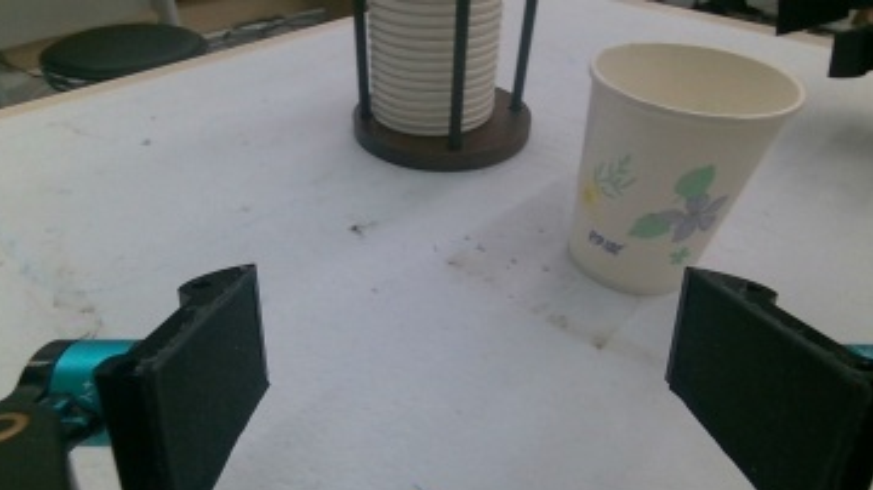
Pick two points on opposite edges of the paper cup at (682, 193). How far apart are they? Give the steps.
Physical size: about 9.8 cm
Edges: (671, 290), (701, 47)
Size in the image = sqrt((701 - 671)^2 + (290 - 47)^2) = 245 px
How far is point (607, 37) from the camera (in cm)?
47.8
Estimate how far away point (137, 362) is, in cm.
6.7
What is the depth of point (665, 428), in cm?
17.1
